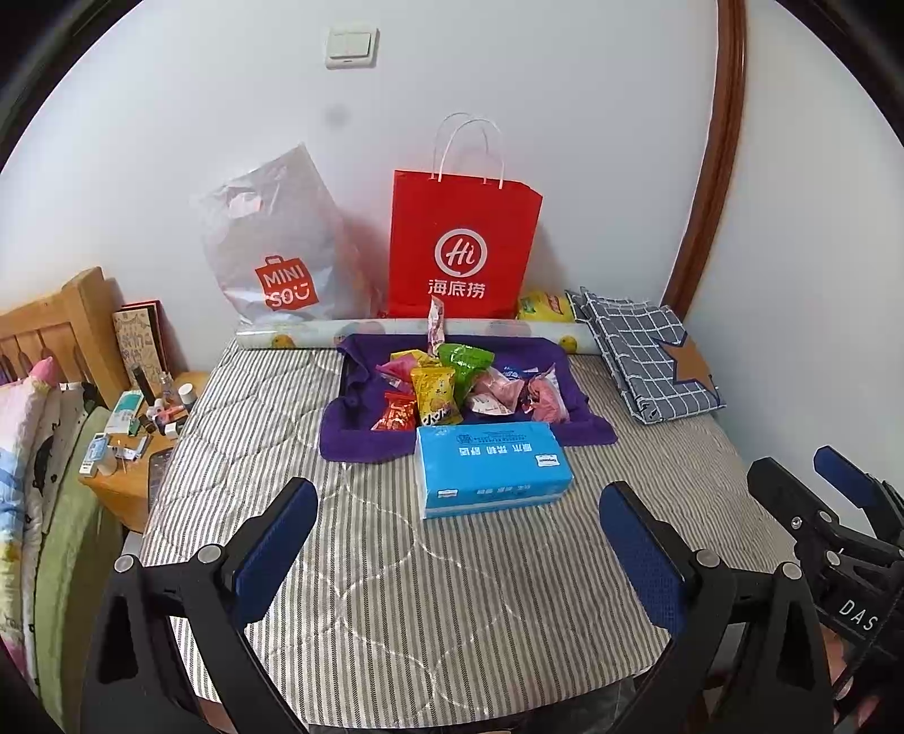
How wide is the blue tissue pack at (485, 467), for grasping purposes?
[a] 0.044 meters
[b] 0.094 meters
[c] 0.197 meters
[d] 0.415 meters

b

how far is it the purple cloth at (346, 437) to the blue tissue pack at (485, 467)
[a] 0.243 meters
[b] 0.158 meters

b

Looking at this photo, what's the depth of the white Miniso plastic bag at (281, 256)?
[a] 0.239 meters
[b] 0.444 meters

b

